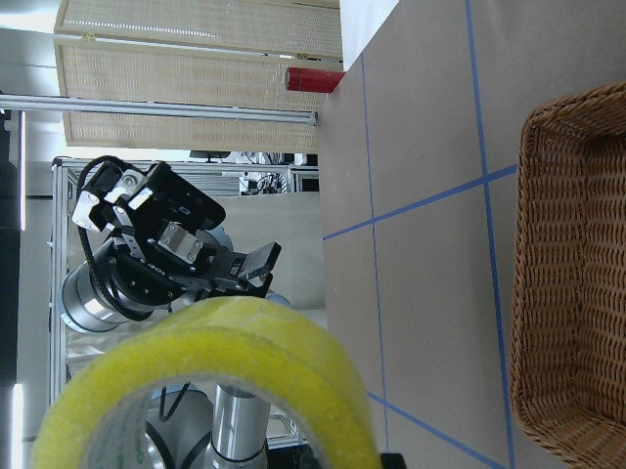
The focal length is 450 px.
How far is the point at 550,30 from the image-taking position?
0.518 meters

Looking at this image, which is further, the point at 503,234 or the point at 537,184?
the point at 503,234

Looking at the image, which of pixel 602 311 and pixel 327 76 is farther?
pixel 327 76

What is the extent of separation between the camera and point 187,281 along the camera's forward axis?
415 mm

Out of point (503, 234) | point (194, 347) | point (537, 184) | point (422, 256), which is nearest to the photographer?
point (194, 347)

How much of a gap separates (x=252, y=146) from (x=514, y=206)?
145.9 cm

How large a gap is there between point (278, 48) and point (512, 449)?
5.378 feet

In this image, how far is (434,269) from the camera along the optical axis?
774mm

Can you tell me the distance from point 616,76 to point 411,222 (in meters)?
0.446

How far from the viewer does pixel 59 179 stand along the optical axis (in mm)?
1780

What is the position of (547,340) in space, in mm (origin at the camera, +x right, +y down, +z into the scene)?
(251, 116, 484)

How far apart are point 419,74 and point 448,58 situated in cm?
9.3

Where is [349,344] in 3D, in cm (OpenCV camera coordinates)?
(9.6, 29.6, 119.5)

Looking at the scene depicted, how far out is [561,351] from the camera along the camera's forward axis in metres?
0.482

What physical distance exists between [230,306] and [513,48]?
0.586 meters

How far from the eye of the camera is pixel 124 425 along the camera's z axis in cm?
13.0

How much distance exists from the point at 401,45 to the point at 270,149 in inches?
44.04

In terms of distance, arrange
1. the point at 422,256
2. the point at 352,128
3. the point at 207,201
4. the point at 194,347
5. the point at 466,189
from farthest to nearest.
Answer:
1. the point at 352,128
2. the point at 422,256
3. the point at 466,189
4. the point at 207,201
5. the point at 194,347

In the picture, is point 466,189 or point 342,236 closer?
point 466,189

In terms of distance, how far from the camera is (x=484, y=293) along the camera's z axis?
0.647m

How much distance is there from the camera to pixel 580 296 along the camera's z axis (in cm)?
47.4

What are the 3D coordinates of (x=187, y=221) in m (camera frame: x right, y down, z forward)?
(-0.122, -0.011, 0.436)

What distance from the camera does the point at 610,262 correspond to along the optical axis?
1.442 feet
